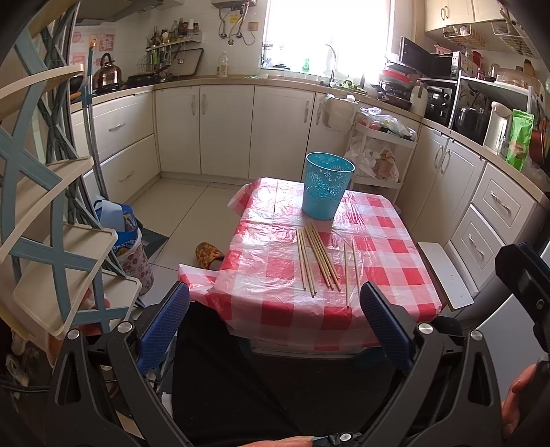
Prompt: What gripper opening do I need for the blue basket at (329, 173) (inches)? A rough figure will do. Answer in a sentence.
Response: The real-world width of the blue basket at (329, 173) is close to 4 inches.

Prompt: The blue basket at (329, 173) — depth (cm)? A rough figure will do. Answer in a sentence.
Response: Seen from the camera, the blue basket at (329, 173) lies at a depth of 49 centimetres.

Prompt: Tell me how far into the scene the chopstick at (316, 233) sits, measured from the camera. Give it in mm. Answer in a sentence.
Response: The chopstick at (316, 233) lies at roughly 531 millimetres from the camera.

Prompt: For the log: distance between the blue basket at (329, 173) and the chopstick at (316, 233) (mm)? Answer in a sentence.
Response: Measured point to point, the blue basket at (329, 173) and the chopstick at (316, 233) are 156 millimetres apart.

